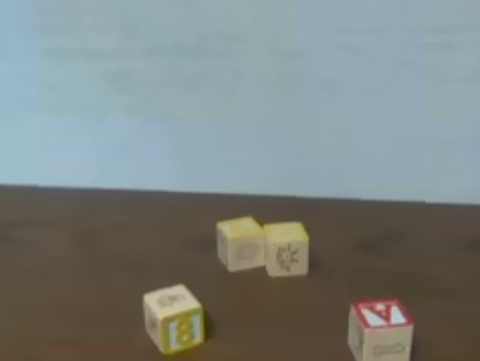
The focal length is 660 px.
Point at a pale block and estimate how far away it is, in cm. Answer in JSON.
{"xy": [241, 236], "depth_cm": 49.2}
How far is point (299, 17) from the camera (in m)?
0.548
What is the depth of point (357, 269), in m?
0.494
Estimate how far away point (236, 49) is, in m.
0.573
